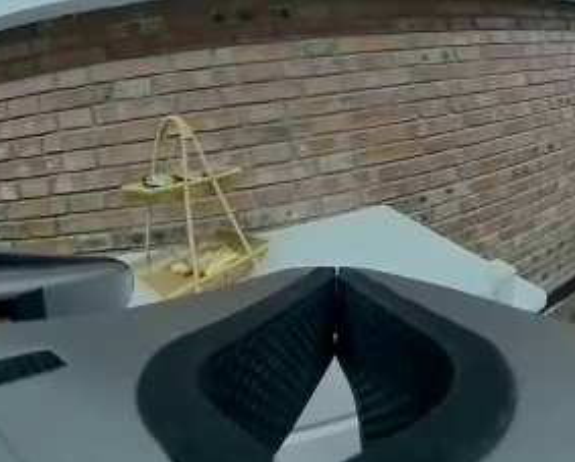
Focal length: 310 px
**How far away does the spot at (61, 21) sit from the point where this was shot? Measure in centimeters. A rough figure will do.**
68 centimeters

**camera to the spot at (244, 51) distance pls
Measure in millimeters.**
767 millimeters

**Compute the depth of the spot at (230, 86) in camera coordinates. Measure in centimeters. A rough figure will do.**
79 centimeters

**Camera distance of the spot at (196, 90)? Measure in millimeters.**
789 millimeters

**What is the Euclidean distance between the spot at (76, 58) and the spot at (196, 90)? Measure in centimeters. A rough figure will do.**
38 centimeters

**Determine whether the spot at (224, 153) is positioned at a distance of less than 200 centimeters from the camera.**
yes

